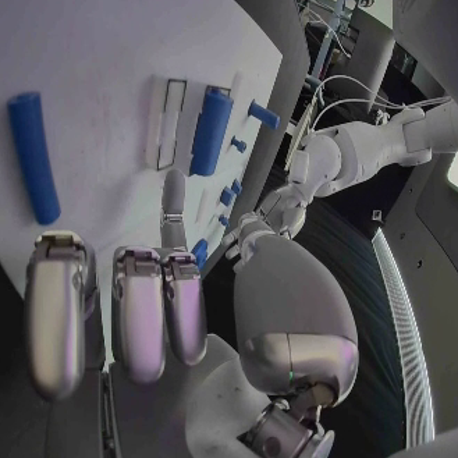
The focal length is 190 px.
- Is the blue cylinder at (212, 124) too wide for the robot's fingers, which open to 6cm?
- No
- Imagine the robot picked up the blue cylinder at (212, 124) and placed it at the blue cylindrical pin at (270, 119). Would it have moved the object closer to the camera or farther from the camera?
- Farther
